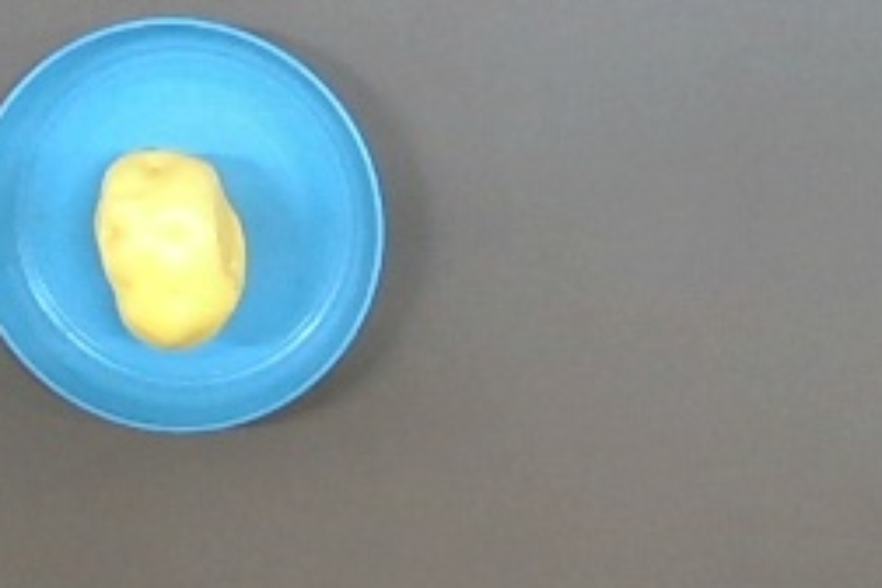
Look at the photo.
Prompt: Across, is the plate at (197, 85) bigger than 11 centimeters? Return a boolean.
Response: True

